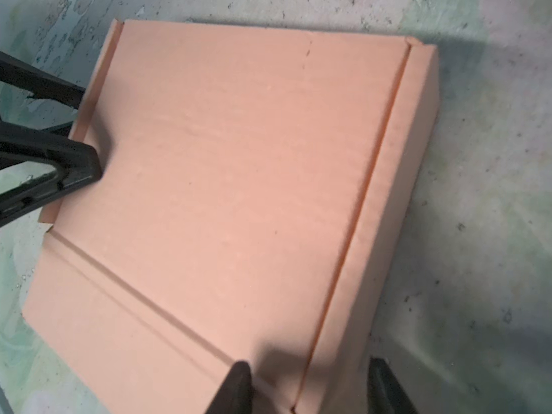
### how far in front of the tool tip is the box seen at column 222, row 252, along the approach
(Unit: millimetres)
Counting only the direction the gripper points, the box seen at column 222, row 252 is ahead of the jaw tips by 29 millimetres.

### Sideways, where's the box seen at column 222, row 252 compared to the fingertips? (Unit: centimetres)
Laterally, the box seen at column 222, row 252 lies away from the gripper tips by 2.6 centimetres to the left.

